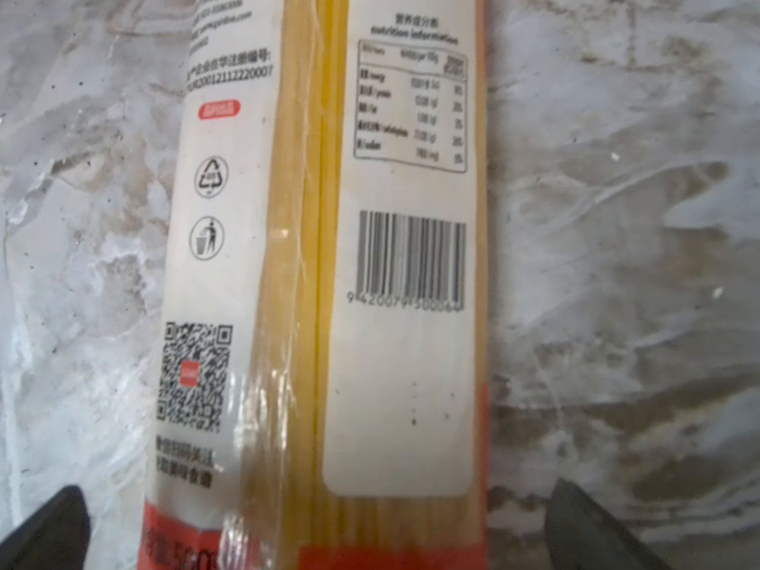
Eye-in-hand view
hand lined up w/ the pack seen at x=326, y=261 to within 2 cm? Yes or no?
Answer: No.
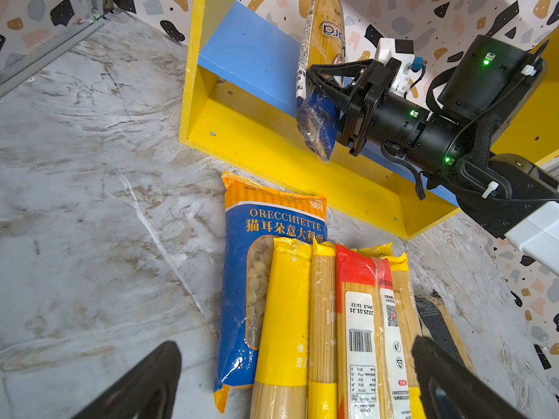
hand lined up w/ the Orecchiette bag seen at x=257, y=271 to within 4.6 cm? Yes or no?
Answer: No.
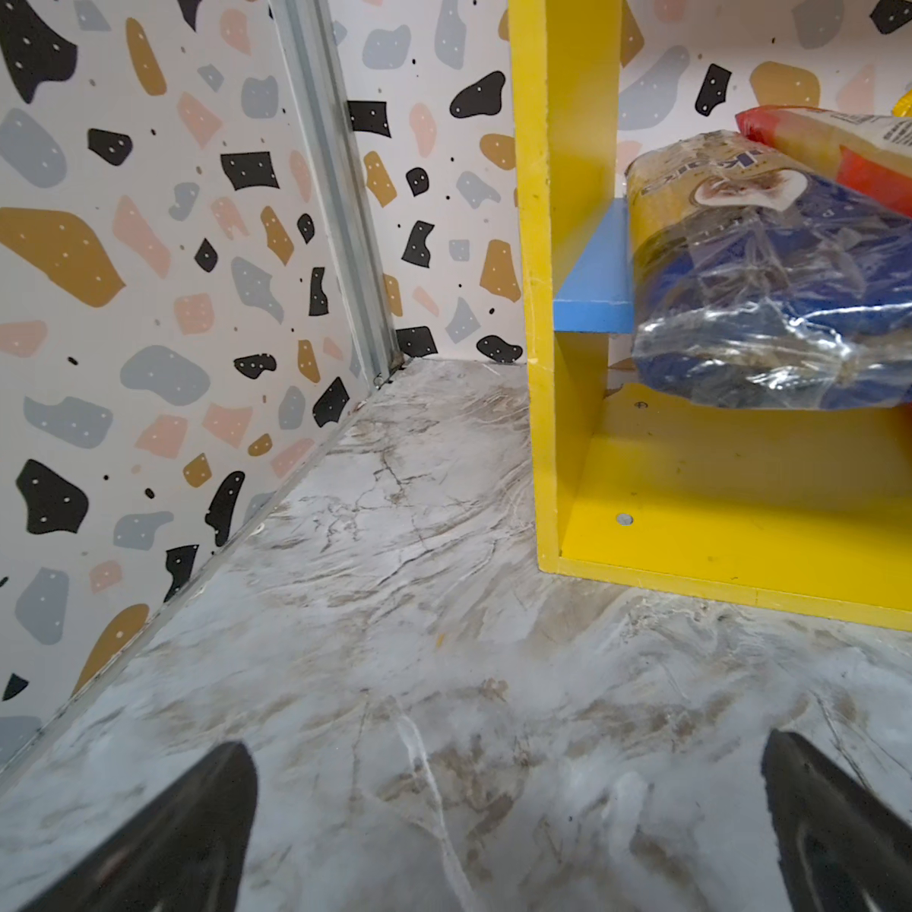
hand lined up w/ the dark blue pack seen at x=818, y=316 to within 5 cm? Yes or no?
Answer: No.
